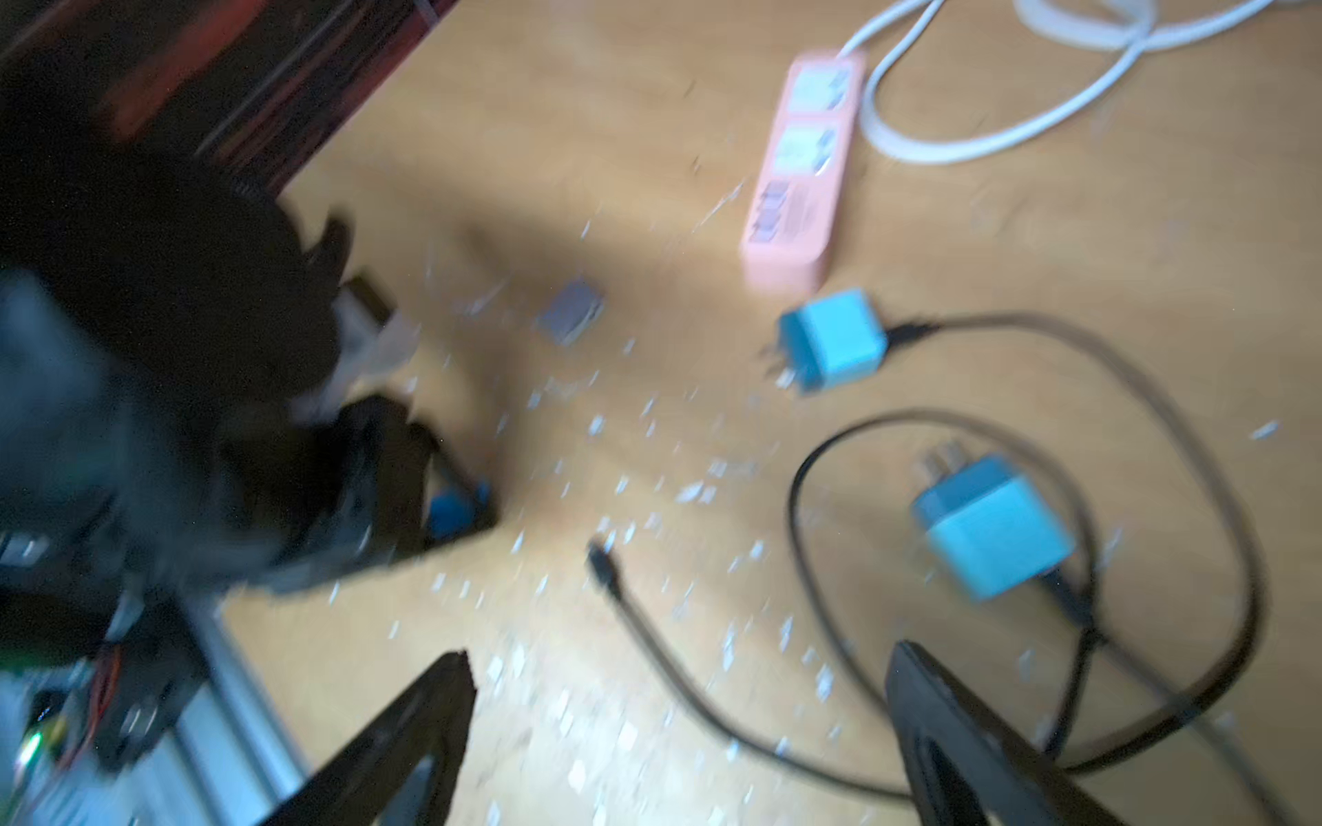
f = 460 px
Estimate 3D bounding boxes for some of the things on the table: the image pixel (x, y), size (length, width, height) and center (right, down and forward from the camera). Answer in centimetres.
1. pink power strip: [785, 241]; [15.7, 4.7, 3.2]; [9.2, -14.2, 29.2] cm

